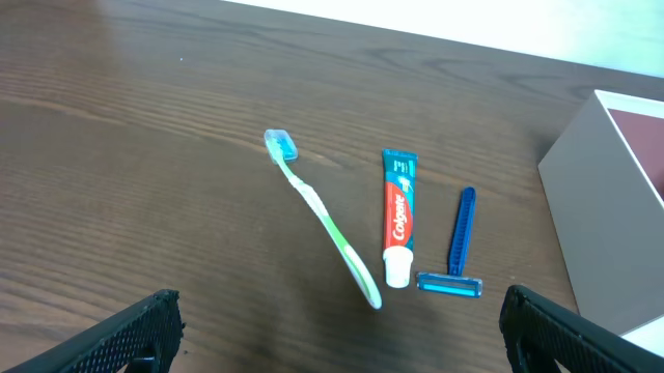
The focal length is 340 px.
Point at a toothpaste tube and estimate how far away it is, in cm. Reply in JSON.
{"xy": [399, 161], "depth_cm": 31.8}
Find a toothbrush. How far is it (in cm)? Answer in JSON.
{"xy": [282, 149], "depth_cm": 31.7}
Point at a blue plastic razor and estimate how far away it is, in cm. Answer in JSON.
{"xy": [450, 284], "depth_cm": 24.2}
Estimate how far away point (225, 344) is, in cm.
20.6
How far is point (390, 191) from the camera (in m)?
0.28
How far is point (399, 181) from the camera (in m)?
0.29
